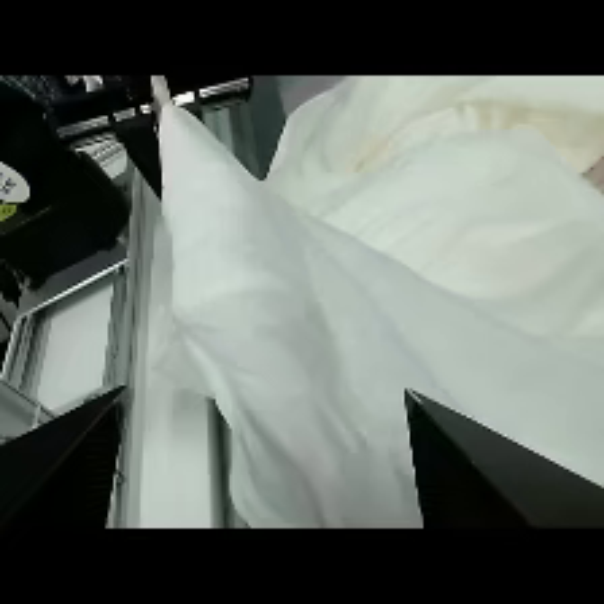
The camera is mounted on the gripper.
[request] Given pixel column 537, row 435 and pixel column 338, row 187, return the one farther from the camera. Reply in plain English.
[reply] Farther: pixel column 338, row 187
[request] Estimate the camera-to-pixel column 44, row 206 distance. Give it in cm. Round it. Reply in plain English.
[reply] 64 centimeters from the camera.
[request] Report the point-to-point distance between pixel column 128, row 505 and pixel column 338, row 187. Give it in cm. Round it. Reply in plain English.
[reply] The distance is about 28 centimeters.
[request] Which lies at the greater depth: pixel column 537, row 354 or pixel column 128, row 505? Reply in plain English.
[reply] The farther one is pixel column 128, row 505.
